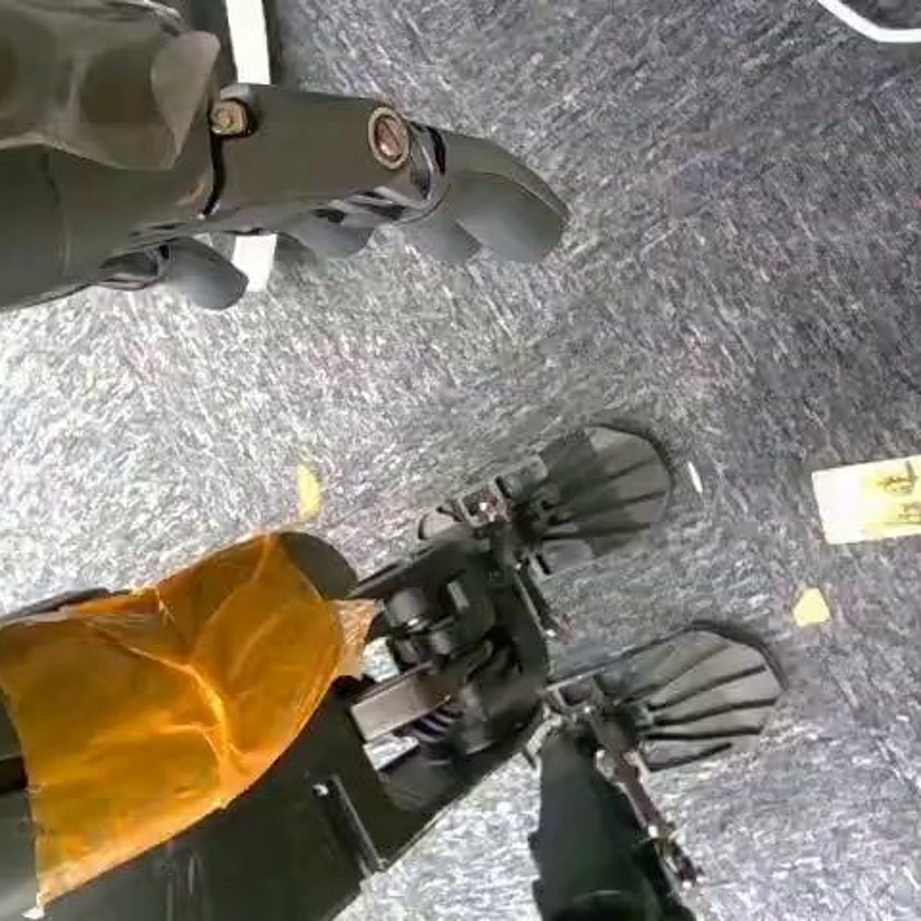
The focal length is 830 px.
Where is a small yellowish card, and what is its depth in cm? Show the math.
Position in the image: (891, 495)
Endpoints: (884, 459), (895, 537)
Size in pixels = √((895 - 884)² + (537 - 459)²) = 79 px
Real size ≈ 6.1 cm
Distance from the camera = focal length × real size / size in pixels = 830 × 6.1 / 79 = 64.1 cm
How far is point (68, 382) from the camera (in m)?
1.114
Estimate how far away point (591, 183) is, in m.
0.687
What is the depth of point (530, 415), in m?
0.763
